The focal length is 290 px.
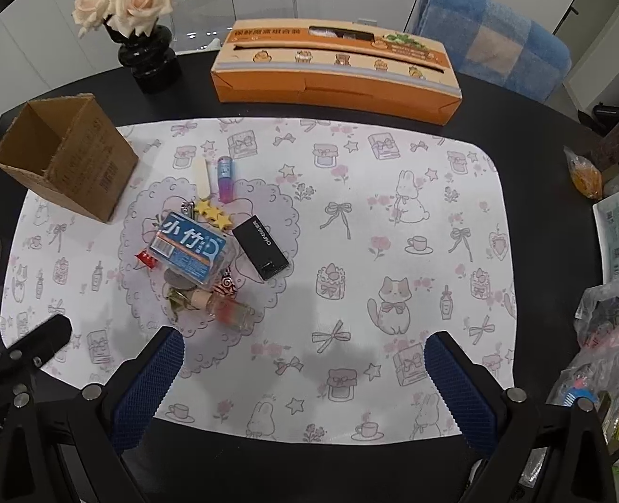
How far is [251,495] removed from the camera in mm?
242

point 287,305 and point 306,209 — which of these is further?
point 306,209

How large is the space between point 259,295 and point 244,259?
0.144ft

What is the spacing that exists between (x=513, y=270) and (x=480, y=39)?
538 millimetres

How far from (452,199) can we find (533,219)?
15.4cm

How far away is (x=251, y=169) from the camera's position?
1.131 ft

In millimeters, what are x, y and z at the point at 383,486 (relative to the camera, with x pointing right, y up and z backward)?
(88, -273, -249)

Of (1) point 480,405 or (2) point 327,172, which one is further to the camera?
(2) point 327,172

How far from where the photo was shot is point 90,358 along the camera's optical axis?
0.275 meters

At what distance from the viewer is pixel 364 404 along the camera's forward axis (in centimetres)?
27.7

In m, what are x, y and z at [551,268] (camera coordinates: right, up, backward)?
(0.362, -0.027, -0.322)

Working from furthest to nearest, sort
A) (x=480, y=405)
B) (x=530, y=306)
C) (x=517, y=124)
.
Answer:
(x=517, y=124) → (x=530, y=306) → (x=480, y=405)

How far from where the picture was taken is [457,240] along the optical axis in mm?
328

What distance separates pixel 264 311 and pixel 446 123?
372mm

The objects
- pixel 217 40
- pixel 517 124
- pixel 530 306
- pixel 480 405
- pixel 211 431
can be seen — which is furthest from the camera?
pixel 217 40

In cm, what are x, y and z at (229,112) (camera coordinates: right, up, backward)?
(-11.3, 19.8, -36.9)

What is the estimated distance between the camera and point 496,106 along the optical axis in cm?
39.9

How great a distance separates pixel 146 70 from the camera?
0.337 m

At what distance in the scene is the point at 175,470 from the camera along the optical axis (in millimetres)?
246

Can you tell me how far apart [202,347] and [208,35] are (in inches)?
40.85

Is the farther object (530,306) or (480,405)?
(530,306)

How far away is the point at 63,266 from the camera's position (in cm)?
30.3

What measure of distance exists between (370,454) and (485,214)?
33.1cm
